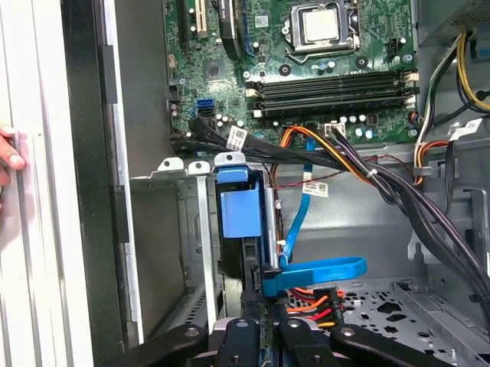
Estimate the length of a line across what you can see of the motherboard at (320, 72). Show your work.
Physical span ≈ 24.4 cm
Edges: (168, 72), (416, 72)
Apparent span = 416 − 168 = 248 px
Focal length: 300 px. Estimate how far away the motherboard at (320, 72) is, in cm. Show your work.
Depth = focal length × physical span / apparent span = 300 × 24.4 / 248 = 29.5 cm
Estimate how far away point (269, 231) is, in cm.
18.1
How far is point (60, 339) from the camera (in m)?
0.357
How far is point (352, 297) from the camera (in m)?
0.300
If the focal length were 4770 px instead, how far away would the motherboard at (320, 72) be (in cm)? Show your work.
Depth = focal length × physical span / apparent span = 4770 × 24.4 / 248 = 469.3 cm
